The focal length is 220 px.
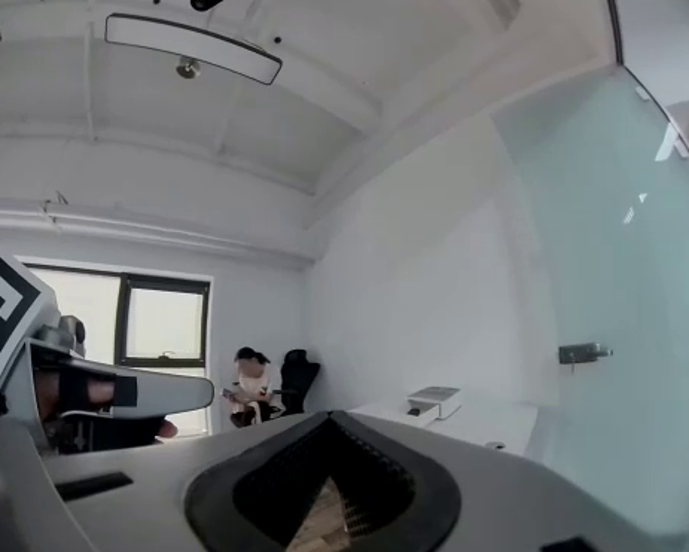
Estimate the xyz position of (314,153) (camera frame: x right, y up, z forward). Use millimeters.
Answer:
(-350, 1517, 2634)

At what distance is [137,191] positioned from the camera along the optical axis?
1.64m

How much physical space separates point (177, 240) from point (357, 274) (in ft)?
5.51

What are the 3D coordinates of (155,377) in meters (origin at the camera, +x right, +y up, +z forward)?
(-0.109, -0.056, 0.096)

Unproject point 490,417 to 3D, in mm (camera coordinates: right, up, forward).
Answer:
(660, -605, 789)

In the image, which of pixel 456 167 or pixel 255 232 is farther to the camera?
pixel 255 232

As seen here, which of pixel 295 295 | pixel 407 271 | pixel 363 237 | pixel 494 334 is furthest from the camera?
pixel 295 295

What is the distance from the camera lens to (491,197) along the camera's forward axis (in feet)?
3.77

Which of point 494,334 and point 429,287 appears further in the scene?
point 429,287

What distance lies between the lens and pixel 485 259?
1141mm

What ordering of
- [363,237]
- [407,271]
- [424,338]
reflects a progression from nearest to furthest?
[424,338]
[407,271]
[363,237]

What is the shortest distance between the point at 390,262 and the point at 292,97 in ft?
6.21

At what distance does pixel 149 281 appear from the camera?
1838 mm

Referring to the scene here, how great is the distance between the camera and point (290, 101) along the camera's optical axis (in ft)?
6.45

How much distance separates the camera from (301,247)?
237.9 centimetres

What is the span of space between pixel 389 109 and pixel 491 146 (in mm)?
1375

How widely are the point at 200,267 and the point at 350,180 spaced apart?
1.76 m

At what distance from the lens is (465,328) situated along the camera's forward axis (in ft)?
3.82

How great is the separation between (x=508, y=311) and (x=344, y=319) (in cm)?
128.8

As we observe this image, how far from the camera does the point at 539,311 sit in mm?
883

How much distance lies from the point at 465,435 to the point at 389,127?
2.49 meters

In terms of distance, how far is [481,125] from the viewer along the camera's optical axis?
3.965 feet
